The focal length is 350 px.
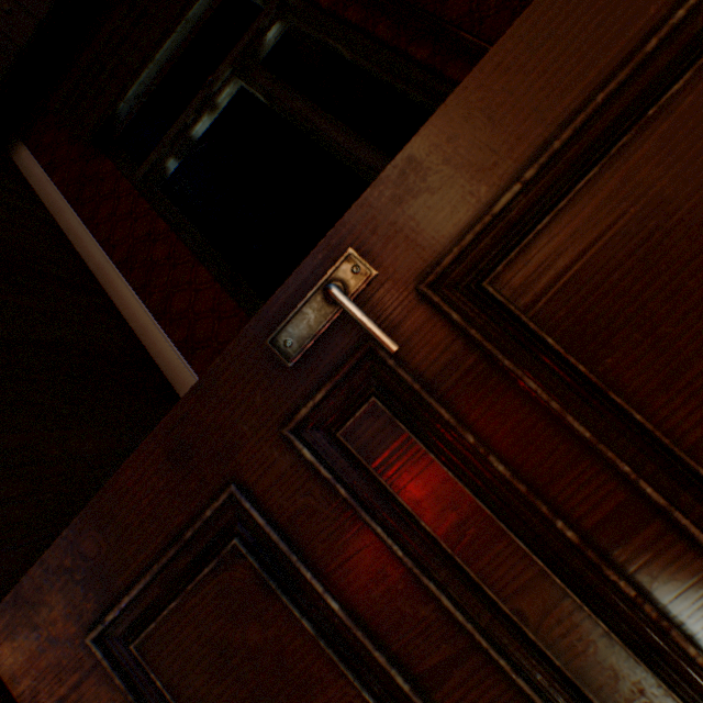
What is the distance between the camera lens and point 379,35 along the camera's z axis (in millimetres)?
2057

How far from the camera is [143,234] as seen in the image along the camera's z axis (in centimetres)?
242

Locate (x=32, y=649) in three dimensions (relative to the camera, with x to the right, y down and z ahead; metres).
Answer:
(-0.69, 0.65, 0.76)

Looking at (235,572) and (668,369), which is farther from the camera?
(235,572)

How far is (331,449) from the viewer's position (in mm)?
656

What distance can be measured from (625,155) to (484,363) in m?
0.40

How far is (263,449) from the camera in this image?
67 centimetres

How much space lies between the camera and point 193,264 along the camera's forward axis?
2242 mm

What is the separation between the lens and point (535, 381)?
1.93ft

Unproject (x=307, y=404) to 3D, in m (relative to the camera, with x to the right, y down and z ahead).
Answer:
(-0.08, 0.10, 0.65)

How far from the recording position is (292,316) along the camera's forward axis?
66 cm

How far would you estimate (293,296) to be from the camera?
2.20 feet

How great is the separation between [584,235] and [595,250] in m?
0.03

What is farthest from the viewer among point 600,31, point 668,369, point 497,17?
point 497,17

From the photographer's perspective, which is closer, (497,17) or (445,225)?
(445,225)

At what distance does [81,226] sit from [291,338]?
2887 millimetres

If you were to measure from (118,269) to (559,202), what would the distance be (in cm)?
273

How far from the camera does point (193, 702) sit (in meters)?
0.68

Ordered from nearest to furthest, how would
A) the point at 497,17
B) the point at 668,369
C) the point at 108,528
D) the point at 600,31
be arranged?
the point at 668,369 → the point at 600,31 → the point at 108,528 → the point at 497,17

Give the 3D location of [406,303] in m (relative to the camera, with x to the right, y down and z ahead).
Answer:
(0.10, -0.09, 0.63)

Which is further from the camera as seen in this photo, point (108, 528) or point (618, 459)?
point (108, 528)

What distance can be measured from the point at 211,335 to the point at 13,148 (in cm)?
284

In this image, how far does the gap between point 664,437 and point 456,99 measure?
2.15ft
